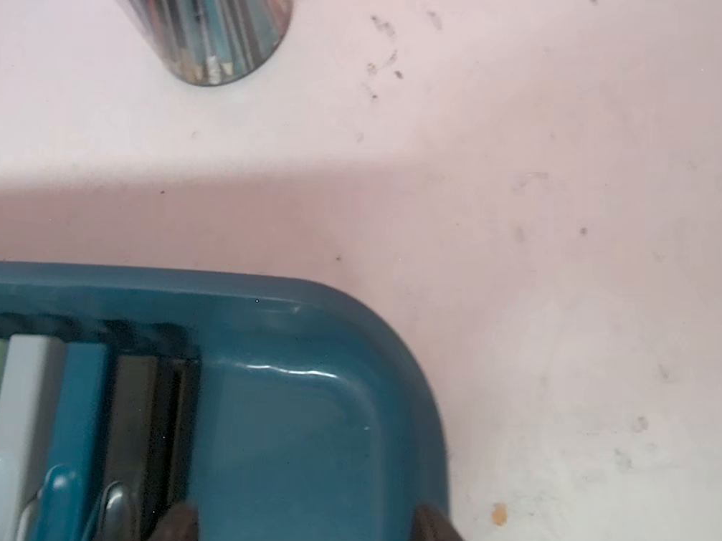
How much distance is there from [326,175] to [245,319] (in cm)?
8.7

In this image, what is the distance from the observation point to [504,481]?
0.666 ft

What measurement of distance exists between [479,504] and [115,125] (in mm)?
259

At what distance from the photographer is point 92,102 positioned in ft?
0.886

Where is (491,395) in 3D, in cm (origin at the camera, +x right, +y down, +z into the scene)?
(5.3, 4.8, 21.1)

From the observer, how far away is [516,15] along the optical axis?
25.0 centimetres

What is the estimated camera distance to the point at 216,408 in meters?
0.222

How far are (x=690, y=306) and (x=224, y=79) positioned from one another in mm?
240

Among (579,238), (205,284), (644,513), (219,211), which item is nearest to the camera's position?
(205,284)

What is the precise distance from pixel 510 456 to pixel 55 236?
25.2 cm

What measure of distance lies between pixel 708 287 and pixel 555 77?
0.350ft

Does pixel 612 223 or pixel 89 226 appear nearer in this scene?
pixel 612 223

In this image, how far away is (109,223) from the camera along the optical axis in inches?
9.84

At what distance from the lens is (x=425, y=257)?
227mm

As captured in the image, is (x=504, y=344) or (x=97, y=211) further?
(x=97, y=211)

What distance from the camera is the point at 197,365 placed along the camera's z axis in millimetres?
220

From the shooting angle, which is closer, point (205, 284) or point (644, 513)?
point (205, 284)

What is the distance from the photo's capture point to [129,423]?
18.7cm

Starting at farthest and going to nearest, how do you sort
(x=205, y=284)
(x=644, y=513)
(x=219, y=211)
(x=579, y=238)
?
(x=219, y=211) → (x=579, y=238) → (x=644, y=513) → (x=205, y=284)

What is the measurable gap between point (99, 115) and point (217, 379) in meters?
0.165

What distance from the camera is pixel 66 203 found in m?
0.256

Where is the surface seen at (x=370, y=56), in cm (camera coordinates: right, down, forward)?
(0.3, -10.5, 25.4)

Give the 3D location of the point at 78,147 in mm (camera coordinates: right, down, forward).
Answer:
(-167, -68, 264)
